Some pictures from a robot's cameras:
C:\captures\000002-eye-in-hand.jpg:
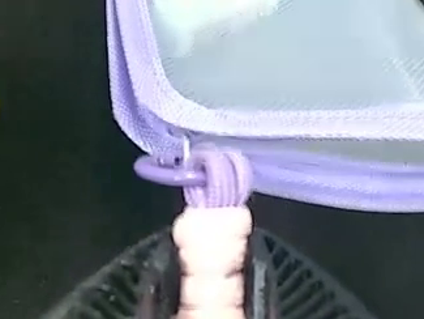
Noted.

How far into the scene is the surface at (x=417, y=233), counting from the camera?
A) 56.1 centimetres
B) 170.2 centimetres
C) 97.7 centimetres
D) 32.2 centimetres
D

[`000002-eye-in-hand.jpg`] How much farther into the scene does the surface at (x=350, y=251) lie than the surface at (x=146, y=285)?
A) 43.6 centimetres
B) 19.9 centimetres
B

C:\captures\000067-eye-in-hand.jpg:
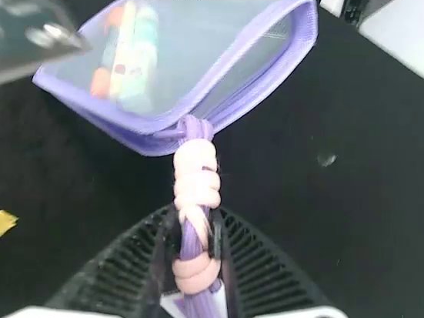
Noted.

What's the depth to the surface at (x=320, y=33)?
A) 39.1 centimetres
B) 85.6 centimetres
A

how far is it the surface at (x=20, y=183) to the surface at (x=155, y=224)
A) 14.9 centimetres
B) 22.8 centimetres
B

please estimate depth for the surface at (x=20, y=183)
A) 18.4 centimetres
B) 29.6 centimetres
B

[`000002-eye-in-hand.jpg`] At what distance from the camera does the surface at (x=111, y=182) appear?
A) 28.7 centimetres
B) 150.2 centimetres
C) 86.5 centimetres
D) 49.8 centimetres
A

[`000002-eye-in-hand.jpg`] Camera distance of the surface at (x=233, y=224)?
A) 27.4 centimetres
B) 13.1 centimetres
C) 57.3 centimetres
B

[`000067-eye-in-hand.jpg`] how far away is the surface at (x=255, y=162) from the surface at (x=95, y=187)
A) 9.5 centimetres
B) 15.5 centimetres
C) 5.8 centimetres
B

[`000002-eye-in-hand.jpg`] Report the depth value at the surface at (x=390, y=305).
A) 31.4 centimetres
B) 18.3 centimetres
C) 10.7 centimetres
A

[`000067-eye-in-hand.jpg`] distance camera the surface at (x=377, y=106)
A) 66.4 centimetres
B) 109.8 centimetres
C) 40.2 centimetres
C

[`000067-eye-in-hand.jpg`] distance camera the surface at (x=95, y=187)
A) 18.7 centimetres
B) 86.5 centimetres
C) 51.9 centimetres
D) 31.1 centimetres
D

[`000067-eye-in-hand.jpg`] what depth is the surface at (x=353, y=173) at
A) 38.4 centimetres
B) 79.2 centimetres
A

